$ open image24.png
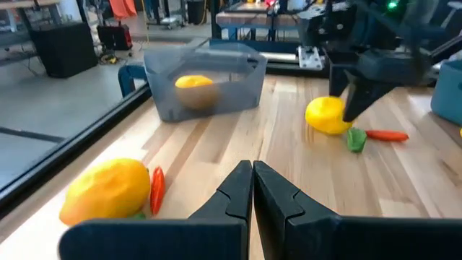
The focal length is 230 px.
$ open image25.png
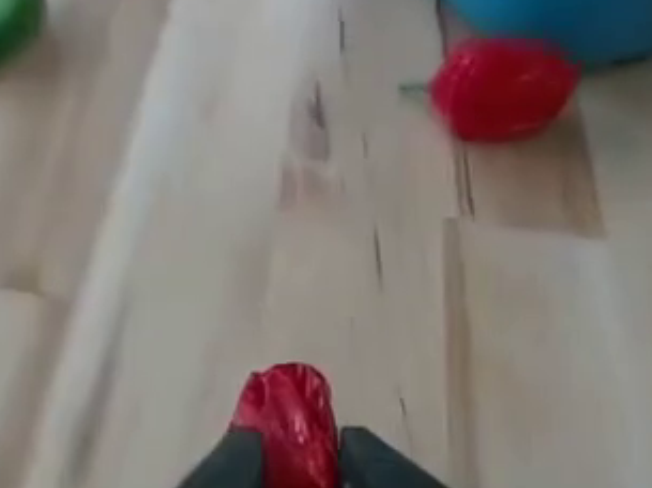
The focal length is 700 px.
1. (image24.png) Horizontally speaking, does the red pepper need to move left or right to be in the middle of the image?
right
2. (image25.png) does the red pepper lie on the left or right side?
right
